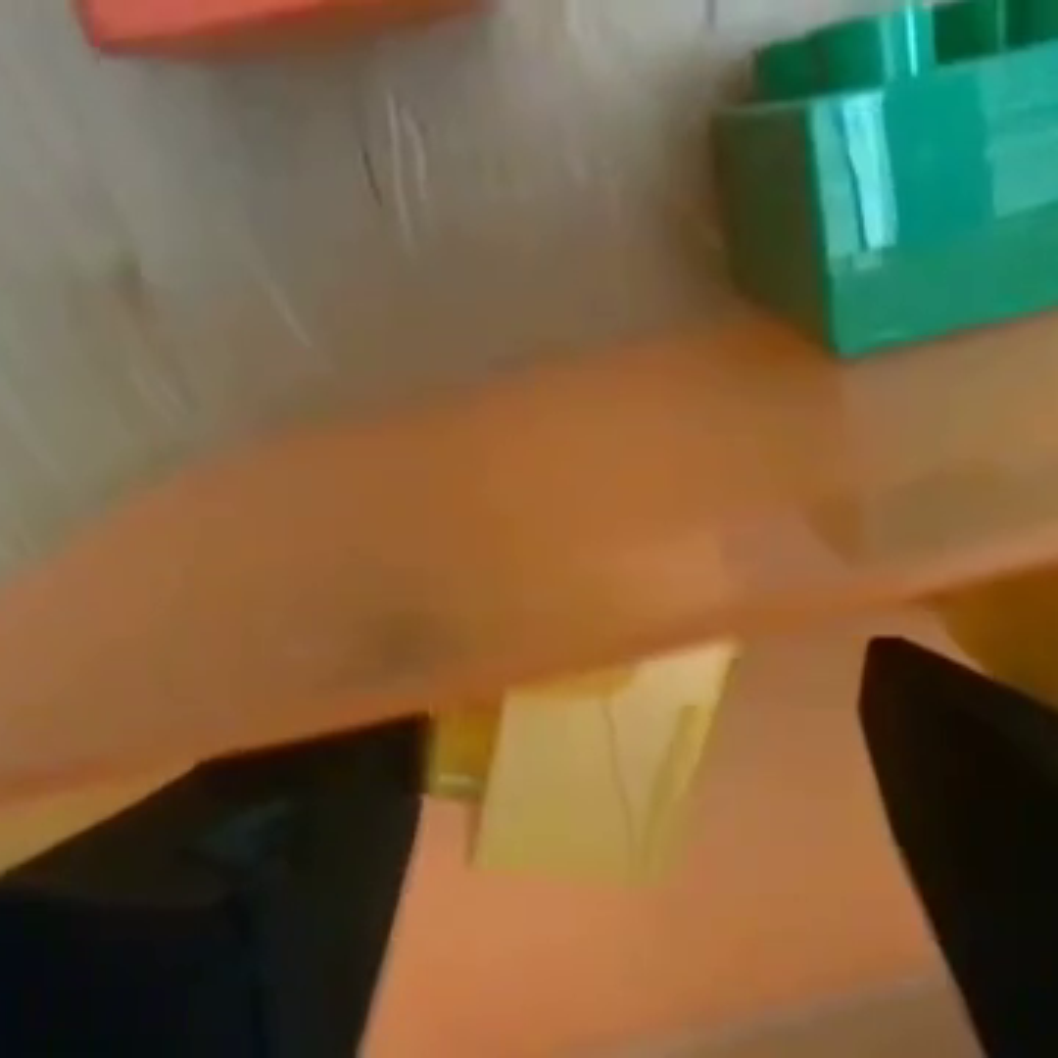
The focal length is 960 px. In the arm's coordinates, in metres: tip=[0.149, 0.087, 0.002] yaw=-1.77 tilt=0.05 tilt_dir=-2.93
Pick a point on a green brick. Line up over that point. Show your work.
Green brick: at (965, 192)
Spot straight below the gripper: (654, 631)
Offset right in the image: about 0.018 m
Offset up in the image: about 0.056 m
Image right, in the arm's axes = (cos(yaw), sin(yaw)) = (cos(-1.77), sin(-1.77)) = (-0.198, -0.980)
Image up, in the arm's axes = (-sin(yaw), cos(yaw)) = (0.980, -0.198)
Move = offset right * image right + offset up * image up = 0.018 * (-0.198, -0.980) + 0.056 * (0.980, -0.198) = (0.051, -0.029) m
Target = tip + move = (0.149, 0.087) + (0.051, -0.029) = (0.200, 0.058) m
Length of the move = sqrt(0.051^2 + (-0.029)^2) = 0.059 m
Lined up already (within 0.02 m)? 0.059 >= 0.02, so no
